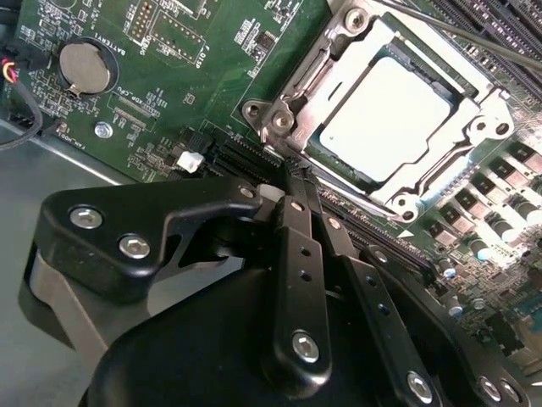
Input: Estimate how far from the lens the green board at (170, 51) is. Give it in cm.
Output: 13.5
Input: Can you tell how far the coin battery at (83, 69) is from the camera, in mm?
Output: 134
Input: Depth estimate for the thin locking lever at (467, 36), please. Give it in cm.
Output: 12.7
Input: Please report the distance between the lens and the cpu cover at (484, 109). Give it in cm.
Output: 13.7
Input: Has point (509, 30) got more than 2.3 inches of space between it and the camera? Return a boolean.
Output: true
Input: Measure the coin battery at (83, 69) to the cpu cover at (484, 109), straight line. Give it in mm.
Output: 165
